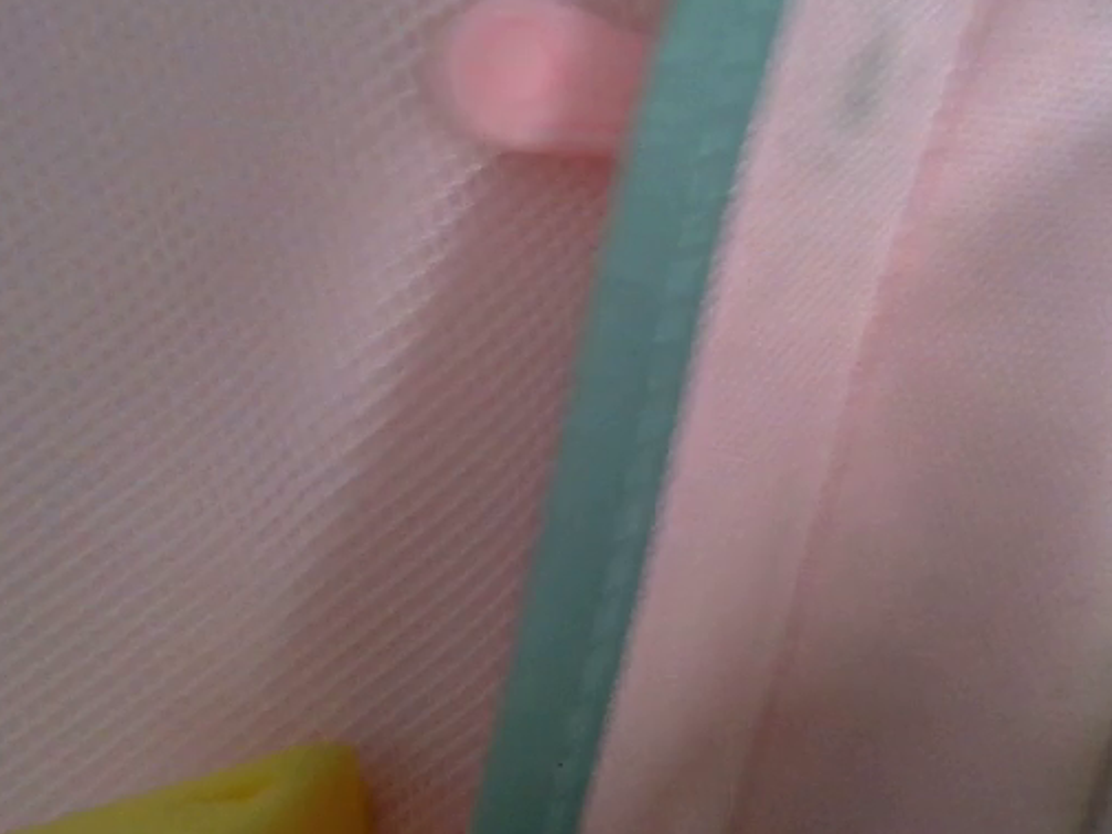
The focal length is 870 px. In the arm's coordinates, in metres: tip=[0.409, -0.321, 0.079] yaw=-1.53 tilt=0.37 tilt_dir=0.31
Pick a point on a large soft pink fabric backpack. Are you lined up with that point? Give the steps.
Large soft pink fabric backpack: at (768, 512)
Spot straight below the gripper: (692, 785)
Error right in the picture ~ 0.009 m
Error up in the picture ~ 0.032 m
Picture right, in the arm's axes = (cos(yaw), sin(yaw)) = (cos(-1.53), sin(-1.53)) = (0.041, -0.999)
Picture up, in the arm's axes = (-sin(yaw), cos(yaw)) = (0.999, 0.041)
Move = error right * picture right + error up * picture up = 0.009 * (0.041, -0.999) + 0.032 * (0.999, 0.041) = (0.032, -0.008) m
Goal = tip + move = (0.409, -0.321) + (0.032, -0.008) = (0.441, -0.329) m
Distance to move = sqrt(0.032**2 + (-0.008)**2) = 0.033 m
Lined up (within 0.02 m)? 0.033 >= 0.02, so no
